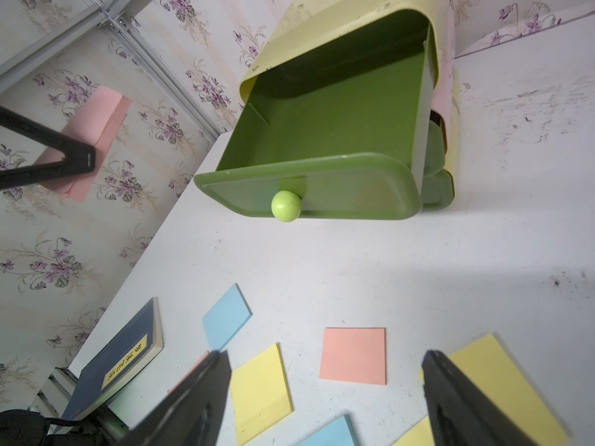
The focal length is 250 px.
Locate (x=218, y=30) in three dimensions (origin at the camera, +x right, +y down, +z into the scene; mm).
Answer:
(-194, -450, 643)

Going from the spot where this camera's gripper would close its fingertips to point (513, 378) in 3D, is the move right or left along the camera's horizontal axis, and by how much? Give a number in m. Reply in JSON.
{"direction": "right", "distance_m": 0.173}

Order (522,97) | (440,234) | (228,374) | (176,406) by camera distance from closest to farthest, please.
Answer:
(176,406)
(228,374)
(440,234)
(522,97)

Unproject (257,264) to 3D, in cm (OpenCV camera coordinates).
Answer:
(-6.6, 6.6, 44.5)

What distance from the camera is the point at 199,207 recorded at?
0.680 m

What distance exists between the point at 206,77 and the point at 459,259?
80.3 cm

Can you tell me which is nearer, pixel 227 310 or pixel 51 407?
pixel 227 310

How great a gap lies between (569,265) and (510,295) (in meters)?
0.058

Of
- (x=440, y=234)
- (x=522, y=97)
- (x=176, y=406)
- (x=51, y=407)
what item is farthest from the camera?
(x=51, y=407)

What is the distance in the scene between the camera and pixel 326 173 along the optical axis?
6.15 inches

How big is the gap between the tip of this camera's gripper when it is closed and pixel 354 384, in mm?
209

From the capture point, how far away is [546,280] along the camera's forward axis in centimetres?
21.9

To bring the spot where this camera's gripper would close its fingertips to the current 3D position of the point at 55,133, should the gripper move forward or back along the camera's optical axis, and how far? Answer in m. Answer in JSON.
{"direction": "forward", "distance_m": 0.075}

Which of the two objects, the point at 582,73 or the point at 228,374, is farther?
the point at 582,73

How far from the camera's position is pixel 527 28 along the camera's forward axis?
418 mm

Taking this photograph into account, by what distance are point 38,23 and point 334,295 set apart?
0.839 m

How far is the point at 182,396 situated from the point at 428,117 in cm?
19.7

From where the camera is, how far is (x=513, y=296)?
0.226m

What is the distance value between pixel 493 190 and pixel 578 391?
19.9 centimetres

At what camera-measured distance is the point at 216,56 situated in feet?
2.301

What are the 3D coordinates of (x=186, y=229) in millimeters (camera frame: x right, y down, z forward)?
(-272, 15, 652)

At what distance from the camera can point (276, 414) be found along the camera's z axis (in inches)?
11.39

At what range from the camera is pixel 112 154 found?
27.94 inches

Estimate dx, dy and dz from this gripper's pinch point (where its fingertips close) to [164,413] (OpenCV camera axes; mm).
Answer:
(-46, -1, -22)

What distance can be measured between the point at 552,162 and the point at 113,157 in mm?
904

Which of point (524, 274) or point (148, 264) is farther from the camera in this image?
point (148, 264)

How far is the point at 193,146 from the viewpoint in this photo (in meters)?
0.881
